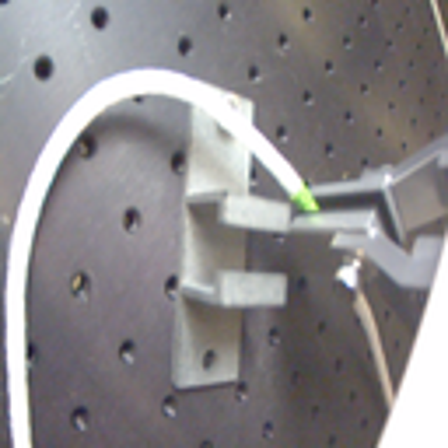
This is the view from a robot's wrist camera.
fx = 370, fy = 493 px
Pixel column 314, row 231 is 38 millimetres above the table.
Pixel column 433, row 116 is 0 millimetres above the table.
